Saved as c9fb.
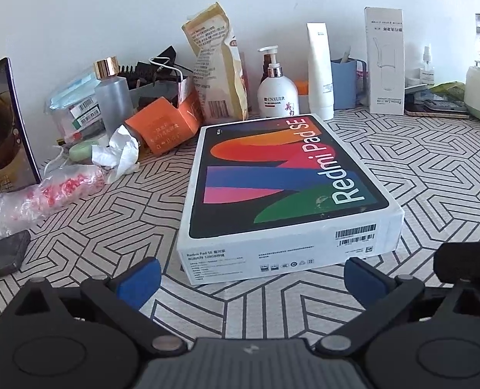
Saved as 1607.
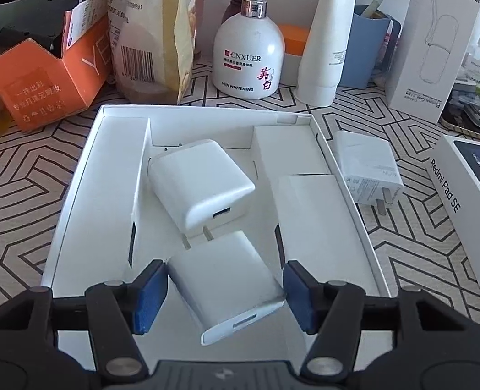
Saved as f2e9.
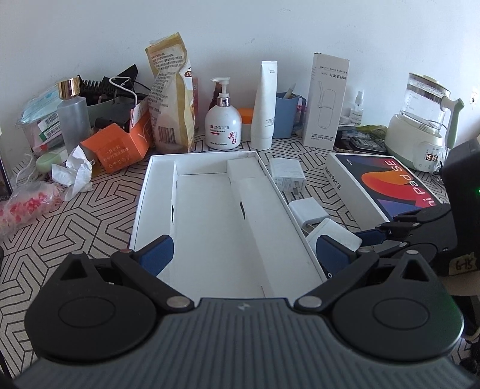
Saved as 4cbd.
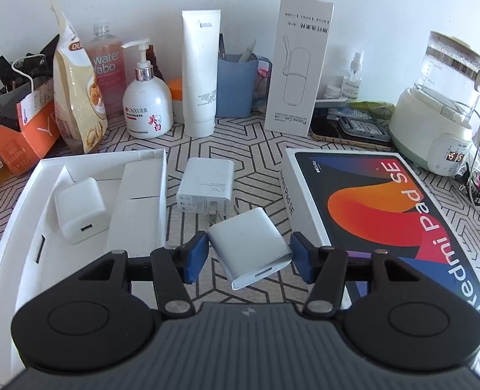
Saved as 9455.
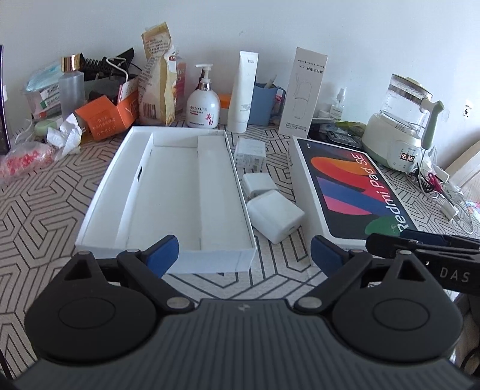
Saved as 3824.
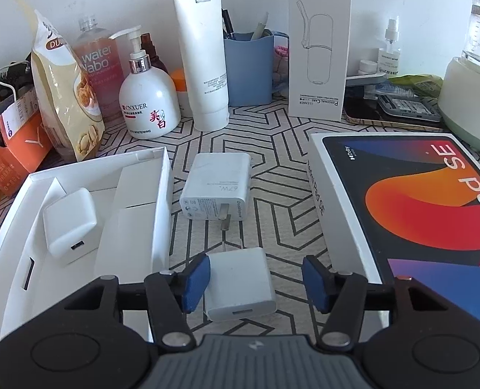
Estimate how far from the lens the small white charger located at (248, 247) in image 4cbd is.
0.135 m

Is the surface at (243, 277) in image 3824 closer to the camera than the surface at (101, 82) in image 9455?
yes

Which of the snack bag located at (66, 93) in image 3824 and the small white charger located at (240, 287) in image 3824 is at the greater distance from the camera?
the snack bag

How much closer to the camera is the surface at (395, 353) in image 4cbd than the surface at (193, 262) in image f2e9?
0.186 m

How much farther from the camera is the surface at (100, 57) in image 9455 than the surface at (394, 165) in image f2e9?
0.086 m

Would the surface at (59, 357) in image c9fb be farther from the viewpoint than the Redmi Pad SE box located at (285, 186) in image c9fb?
no

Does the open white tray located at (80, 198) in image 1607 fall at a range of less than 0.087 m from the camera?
no

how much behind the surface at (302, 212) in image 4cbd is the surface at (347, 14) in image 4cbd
0.108 m

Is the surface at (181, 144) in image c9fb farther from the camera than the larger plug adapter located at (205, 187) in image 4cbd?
yes

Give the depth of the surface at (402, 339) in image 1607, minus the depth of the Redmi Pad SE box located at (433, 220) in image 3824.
-0.090 m

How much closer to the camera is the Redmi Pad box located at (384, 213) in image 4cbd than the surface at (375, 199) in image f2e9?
0.066 m

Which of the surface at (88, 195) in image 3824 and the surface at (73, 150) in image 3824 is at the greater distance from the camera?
the surface at (73, 150) in image 3824

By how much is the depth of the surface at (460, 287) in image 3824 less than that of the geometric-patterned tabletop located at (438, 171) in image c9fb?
0.194 m

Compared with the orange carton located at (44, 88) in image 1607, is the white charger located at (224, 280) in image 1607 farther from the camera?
no

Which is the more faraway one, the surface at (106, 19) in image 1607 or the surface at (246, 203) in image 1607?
the surface at (106, 19) in image 1607

